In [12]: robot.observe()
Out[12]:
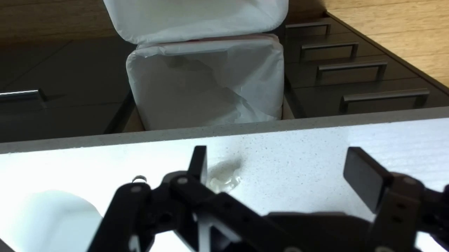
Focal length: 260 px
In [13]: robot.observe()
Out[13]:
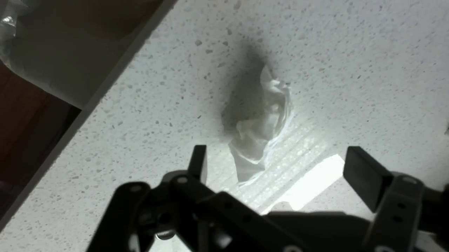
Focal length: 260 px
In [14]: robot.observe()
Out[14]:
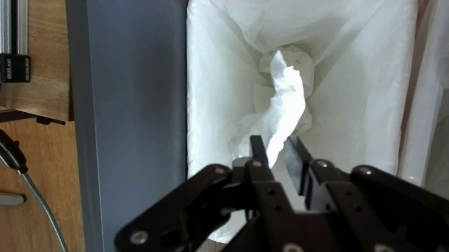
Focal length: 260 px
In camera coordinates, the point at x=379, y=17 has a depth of 0.325m.
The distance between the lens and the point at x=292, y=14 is 0.409m.
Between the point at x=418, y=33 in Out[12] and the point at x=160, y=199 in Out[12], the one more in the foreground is the point at x=160, y=199 in Out[12].
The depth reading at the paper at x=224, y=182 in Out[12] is 0.530m.
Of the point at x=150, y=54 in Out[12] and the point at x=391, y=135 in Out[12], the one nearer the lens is the point at x=391, y=135 in Out[12].
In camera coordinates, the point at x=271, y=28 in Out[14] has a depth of 0.463m.
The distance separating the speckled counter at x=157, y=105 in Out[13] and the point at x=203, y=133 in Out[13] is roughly 0.053m.
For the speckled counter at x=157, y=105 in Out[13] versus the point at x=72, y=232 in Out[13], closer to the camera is the speckled counter at x=157, y=105 in Out[13].
